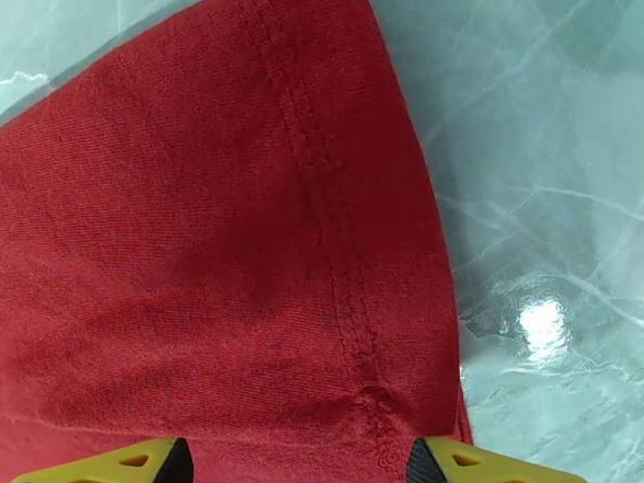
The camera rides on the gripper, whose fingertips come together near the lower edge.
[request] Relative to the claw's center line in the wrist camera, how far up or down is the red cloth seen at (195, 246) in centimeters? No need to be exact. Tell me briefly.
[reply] Should be 3 cm up.
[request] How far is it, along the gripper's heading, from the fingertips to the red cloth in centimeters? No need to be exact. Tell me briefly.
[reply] About 4 cm.
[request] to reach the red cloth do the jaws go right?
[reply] no
